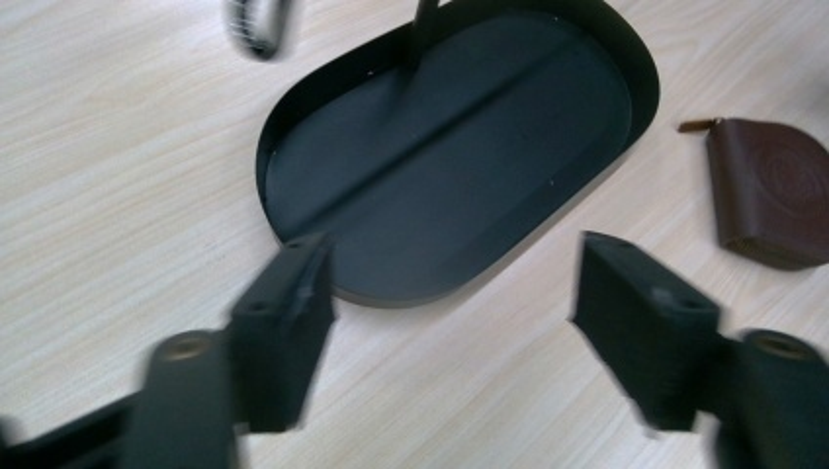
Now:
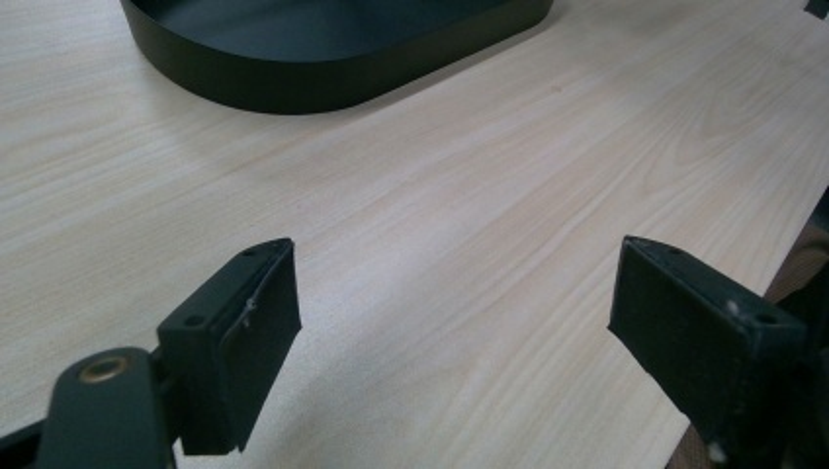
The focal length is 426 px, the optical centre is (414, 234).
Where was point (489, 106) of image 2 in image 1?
[567, 275]
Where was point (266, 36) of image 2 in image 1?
[376, 212]
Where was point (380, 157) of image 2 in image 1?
[476, 347]
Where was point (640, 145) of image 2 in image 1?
hidden
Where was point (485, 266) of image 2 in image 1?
[557, 453]
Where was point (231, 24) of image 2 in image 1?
[345, 202]
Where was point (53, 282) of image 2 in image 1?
out of view
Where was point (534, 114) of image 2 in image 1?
hidden
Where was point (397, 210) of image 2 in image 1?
[491, 402]
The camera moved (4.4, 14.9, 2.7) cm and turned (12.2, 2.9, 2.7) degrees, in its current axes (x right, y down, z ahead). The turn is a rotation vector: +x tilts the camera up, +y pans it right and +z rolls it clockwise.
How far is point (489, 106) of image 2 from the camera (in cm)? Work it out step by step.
In image 1: (567, 275)
Lens distortion: small
Without the rotation = (567, 275) rotated by (-12.2, -2.9, -2.7) degrees = (553, 361)
Shift in y = 361 − 106 = 255 px
Pixels from centre = 361 − 234 = 127 px
Depth = (focal length × move down − pixels from centre × move ahead) ÷ shift = (426 × 14.9 − 127 × 2.7) ÷ 255 = (6347.4 − 342.9) ÷ 255 = 6004.5 ÷ 255 = 23.5 cm
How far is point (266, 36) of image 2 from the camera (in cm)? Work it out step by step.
In image 1: (376, 212)
Lens distortion: small
Without the rotation = (376, 212) rotated by (-12.2, -2.9, -2.7) degrees = (355, 306)
Shift in y = 306 − 36 = 270 px
Pixels from centre = 306 − 234 = 72 px
Depth = (focal length × move down − pixels from centre × move ahead) ÷ shift = (426 × 14.9 − 72 × 2.7) ÷ 270 = (6347.4 − 194.4) ÷ 270 = 6153 ÷ 270 = 22.8 cm
